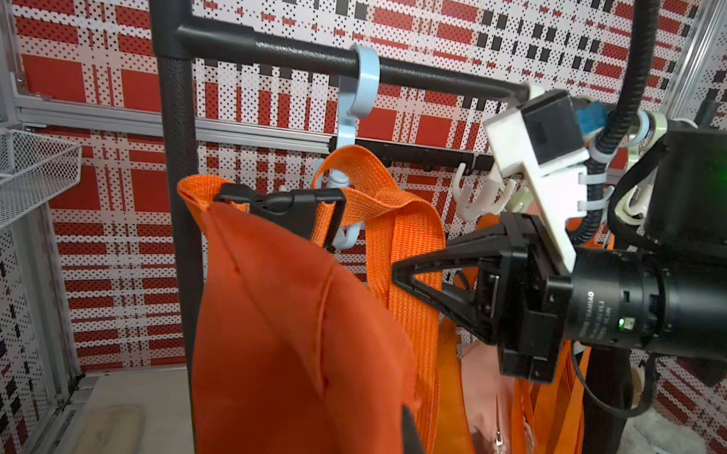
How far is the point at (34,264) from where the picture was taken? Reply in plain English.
It's 0.579 meters away.
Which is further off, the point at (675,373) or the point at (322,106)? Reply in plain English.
It's the point at (675,373).
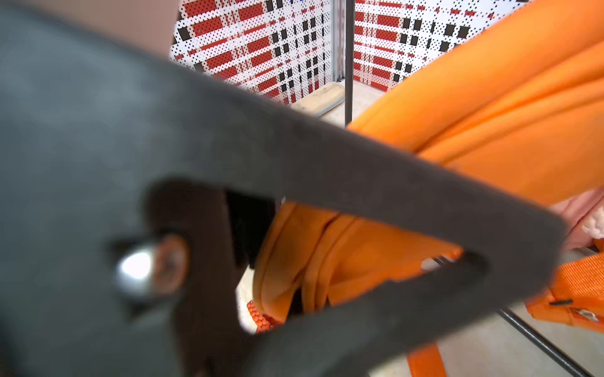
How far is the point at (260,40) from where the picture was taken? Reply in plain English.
It's 0.574 meters away.
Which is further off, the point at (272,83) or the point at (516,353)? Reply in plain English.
It's the point at (272,83).
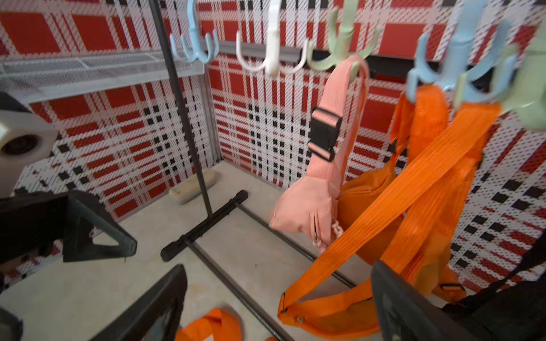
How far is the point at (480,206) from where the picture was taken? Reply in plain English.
It's 0.429 meters away.
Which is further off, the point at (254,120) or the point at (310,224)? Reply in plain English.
It's the point at (254,120).
